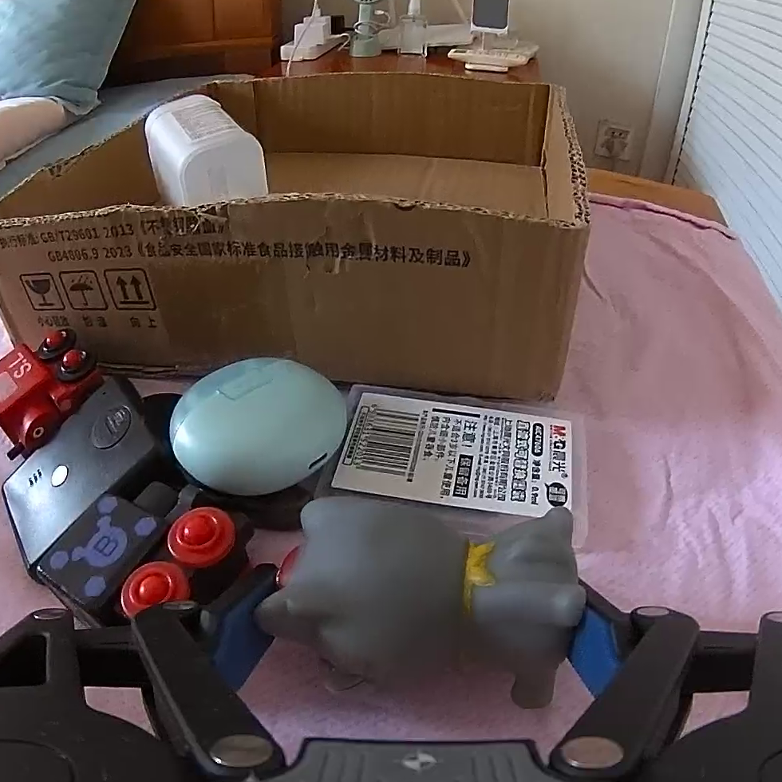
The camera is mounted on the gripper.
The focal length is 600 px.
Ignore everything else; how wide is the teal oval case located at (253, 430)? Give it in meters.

0.057 m

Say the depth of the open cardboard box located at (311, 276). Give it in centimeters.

18.9 cm

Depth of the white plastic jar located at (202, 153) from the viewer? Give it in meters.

0.220 m

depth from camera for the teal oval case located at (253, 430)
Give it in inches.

6.8 in

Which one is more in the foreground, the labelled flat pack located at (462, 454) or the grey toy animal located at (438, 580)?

The grey toy animal

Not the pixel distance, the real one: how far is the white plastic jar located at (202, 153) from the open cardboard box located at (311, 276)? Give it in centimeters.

9.4 cm

